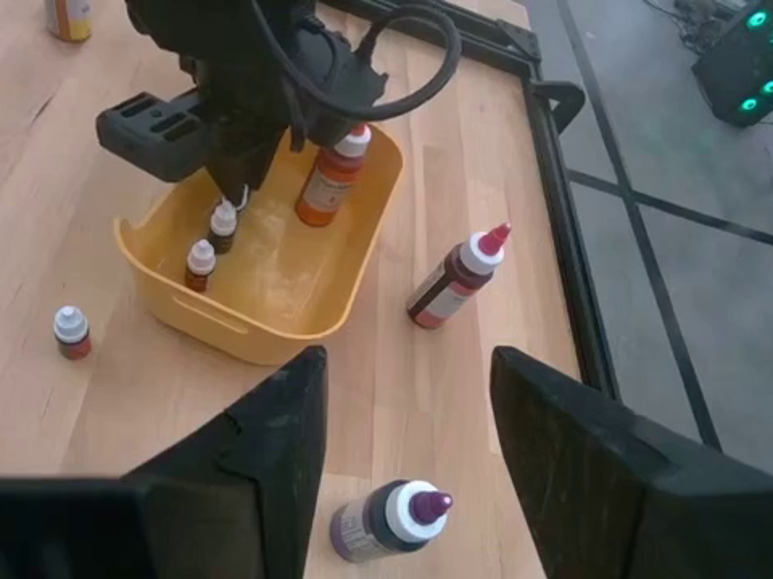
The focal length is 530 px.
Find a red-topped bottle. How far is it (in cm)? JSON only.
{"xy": [464, 272], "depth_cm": 37.0}
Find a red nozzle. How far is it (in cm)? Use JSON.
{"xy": [496, 238], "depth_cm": 35.1}
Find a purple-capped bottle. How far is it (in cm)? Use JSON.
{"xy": [385, 525], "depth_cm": 25.9}
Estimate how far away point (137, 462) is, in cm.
30.7
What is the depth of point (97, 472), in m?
0.30
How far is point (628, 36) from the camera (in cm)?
313.9
